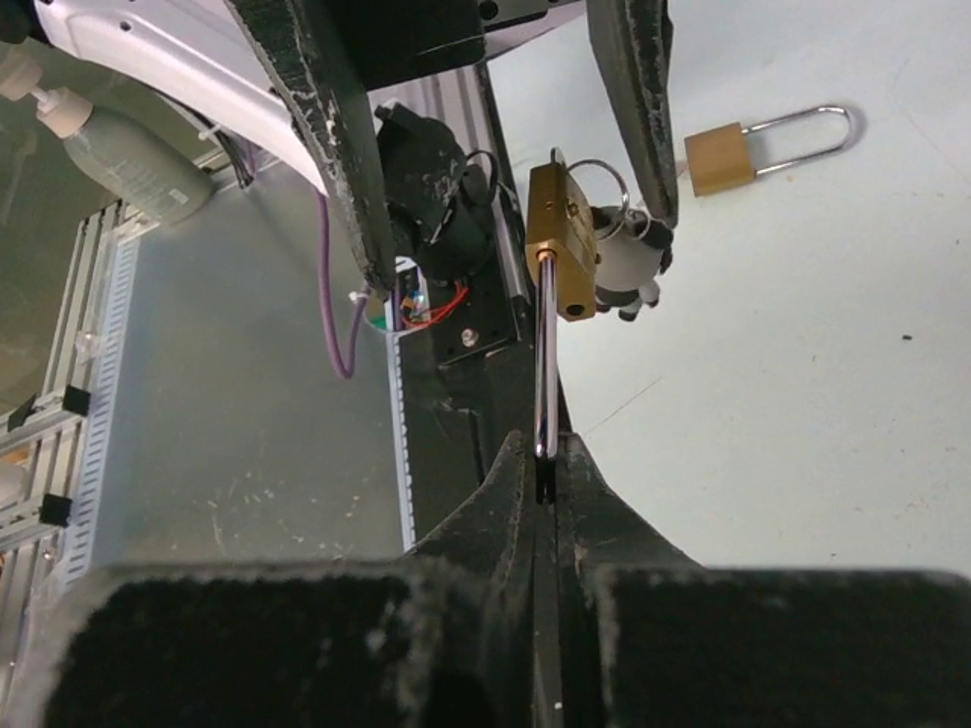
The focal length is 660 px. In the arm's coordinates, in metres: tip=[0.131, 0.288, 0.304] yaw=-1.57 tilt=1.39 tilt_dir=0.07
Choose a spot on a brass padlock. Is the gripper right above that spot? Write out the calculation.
Brass padlock: at (557, 226)
Going straight down, the gripper lands at: (724, 609)
Offset right in the image ~ 0.011 m (as if seen from straight overhead; perspective puts the point's pixel left of the landing spot)
Offset up in the image ~ 0.041 m
Image right, in the arm's axes = (cos(yaw), sin(yaw)) = (cos(-1.57), sin(-1.57)) = (0.001, -1.000)
Image up, in the arm's axes = (-sin(yaw), cos(yaw)) = (1.000, 0.001)
Move = offset right * image right + offset up * image up = 0.011 * (0.001, -1.000) + 0.041 * (1.000, 0.001) = (0.041, -0.011) m
New position = tip + move = (0.131, 0.288) + (0.041, -0.011) = (0.172, 0.277) m
Distance to move = sqrt(0.041**2 + (-0.011)**2) = 0.042 m
Lined up (within 0.02 m)? 0.042 >= 0.02, so no
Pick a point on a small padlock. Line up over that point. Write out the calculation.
Small padlock: at (722, 170)
Going straight down, the gripper lands at: (724, 609)
Offset right in the image ~ 0.039 m
Offset up in the image ~ 0.312 m
Image right, in the arm's axes = (cos(yaw), sin(yaw)) = (cos(-1.57), sin(-1.57)) = (0.001, -1.000)
Image up, in the arm's axes = (-sin(yaw), cos(yaw)) = (1.000, 0.001)
Move = offset right * image right + offset up * image up = 0.039 * (0.001, -1.000) + 0.312 * (1.000, 0.001) = (0.312, -0.039) m
New position = tip + move = (0.131, 0.288) + (0.312, -0.039) = (0.443, 0.249) m
Distance to move = sqrt(0.312**2 + (-0.039)**2) = 0.314 m
Lined up already (within 0.02 m)? 0.314 >= 0.02, so no
